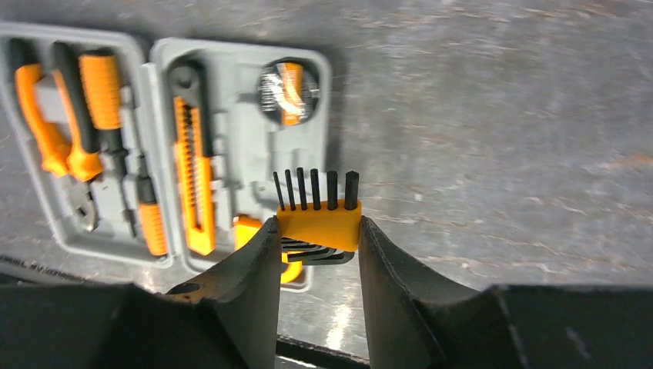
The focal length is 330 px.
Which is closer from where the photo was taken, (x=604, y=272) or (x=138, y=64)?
(x=138, y=64)

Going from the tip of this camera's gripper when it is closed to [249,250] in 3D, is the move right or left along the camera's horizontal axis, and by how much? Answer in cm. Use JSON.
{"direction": "left", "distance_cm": 2.2}

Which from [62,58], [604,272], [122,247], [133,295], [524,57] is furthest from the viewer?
[122,247]

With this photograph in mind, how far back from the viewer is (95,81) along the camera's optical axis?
0.236 m

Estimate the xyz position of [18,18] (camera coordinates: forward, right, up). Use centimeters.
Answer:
(24.7, -22.8, 12.5)

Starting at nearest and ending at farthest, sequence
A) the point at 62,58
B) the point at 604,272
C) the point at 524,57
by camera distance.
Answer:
the point at 524,57 < the point at 62,58 < the point at 604,272

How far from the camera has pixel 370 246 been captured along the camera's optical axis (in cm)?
10.7

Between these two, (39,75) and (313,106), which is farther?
(39,75)

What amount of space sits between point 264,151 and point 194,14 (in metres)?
0.105

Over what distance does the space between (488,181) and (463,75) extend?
0.269 feet

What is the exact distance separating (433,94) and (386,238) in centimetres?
15.2

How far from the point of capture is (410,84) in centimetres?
22.8

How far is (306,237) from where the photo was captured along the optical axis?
149 mm

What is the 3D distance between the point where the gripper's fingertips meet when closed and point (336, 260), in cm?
2.9

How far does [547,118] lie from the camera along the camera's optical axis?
224mm

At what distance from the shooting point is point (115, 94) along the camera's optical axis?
0.800ft

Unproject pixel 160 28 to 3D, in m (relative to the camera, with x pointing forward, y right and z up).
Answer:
(0.235, -0.117, 0.112)

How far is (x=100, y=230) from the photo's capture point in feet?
1.047

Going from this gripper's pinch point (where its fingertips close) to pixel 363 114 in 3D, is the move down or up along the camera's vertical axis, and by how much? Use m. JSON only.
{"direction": "up", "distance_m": 0.069}

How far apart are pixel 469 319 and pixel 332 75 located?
0.698ft

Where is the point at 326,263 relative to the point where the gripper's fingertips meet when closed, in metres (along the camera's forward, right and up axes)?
(0.021, 0.002, -0.023)

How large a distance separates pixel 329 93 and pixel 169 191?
0.495 ft

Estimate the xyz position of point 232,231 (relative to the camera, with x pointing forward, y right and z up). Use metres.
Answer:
(0.292, -0.081, -0.040)

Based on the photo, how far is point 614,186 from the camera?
238 millimetres

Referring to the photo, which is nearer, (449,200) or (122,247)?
(449,200)

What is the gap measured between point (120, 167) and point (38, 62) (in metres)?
0.094

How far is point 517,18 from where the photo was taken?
0.661 feet
